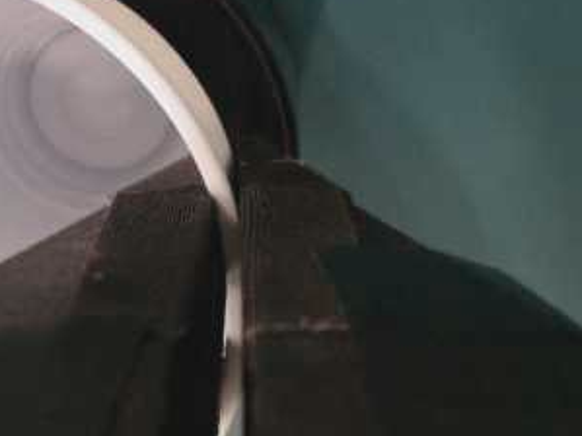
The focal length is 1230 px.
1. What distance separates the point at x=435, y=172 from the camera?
0.244 m from the camera.
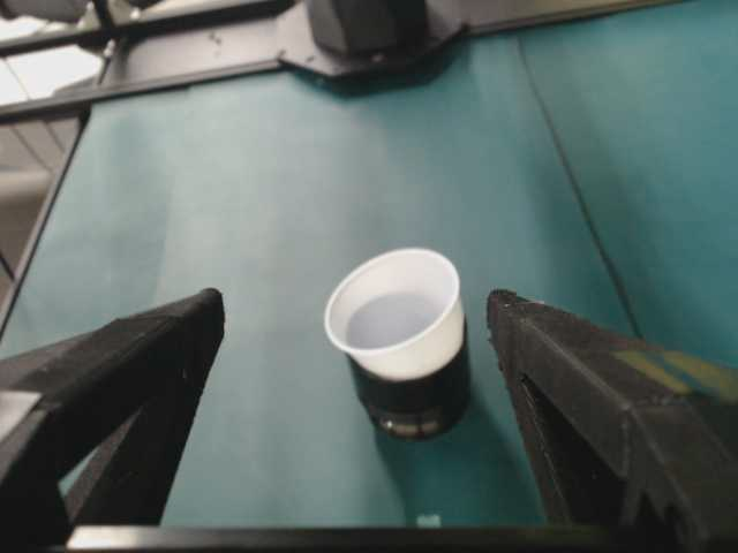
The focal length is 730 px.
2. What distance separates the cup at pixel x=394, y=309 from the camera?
0.437 m from the camera.
